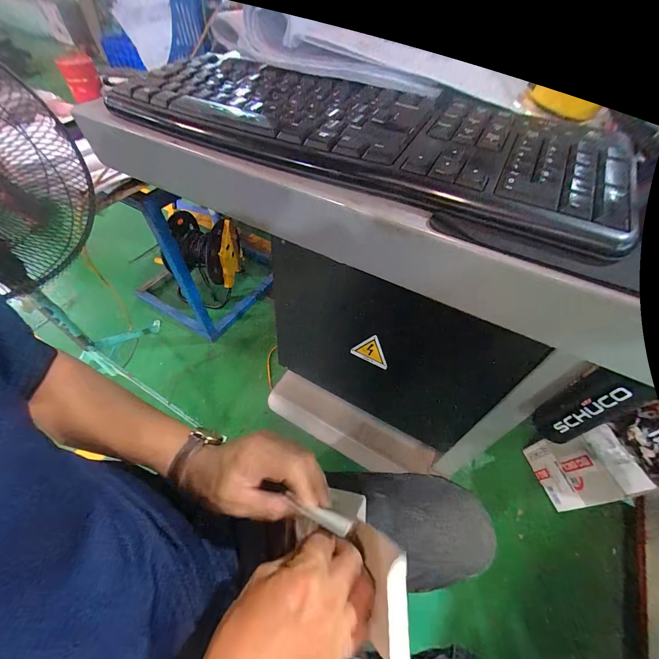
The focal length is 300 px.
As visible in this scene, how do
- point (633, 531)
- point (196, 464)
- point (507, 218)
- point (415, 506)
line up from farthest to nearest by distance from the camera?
point (633, 531)
point (415, 506)
point (196, 464)
point (507, 218)

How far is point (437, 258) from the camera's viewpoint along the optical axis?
0.677 feet

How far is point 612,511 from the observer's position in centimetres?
96.4

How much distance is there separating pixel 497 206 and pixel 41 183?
819mm

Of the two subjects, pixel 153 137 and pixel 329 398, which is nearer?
pixel 153 137

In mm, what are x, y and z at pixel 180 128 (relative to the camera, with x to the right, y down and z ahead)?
(-132, -178, 268)

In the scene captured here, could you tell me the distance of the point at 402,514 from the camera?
0.405 meters

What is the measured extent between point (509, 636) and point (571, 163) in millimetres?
1370

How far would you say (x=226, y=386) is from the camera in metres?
1.309

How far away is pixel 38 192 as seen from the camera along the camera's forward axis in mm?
605

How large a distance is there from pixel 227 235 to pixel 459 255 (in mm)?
1407

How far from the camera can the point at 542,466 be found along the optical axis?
3.535 feet

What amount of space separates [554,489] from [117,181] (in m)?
1.603

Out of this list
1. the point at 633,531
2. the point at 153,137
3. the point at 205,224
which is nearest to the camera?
the point at 153,137

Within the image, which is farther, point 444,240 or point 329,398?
point 329,398

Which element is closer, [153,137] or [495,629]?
[153,137]

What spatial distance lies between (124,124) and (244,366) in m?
1.162

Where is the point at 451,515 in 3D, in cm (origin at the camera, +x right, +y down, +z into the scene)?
(16.9, 25.8, 41.8)

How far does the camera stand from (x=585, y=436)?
888 mm

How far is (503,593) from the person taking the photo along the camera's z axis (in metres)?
1.009

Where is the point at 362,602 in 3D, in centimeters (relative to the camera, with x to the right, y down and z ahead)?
(2.8, 23.0, 25.3)

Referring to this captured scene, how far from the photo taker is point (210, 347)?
4.712 feet

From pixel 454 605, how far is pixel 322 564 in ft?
3.832
